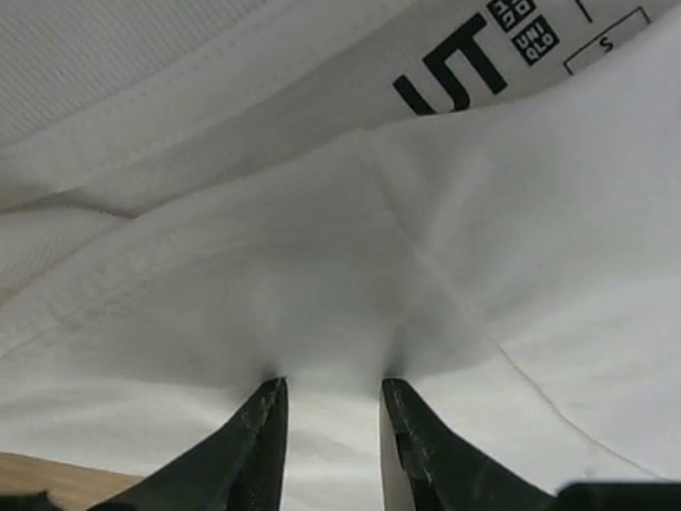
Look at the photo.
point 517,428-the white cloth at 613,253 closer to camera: white cloth at 613,253
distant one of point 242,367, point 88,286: point 242,367
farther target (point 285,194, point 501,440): point 501,440
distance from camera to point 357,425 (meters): 0.158
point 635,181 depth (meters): 0.102
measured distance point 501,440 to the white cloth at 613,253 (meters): 0.072
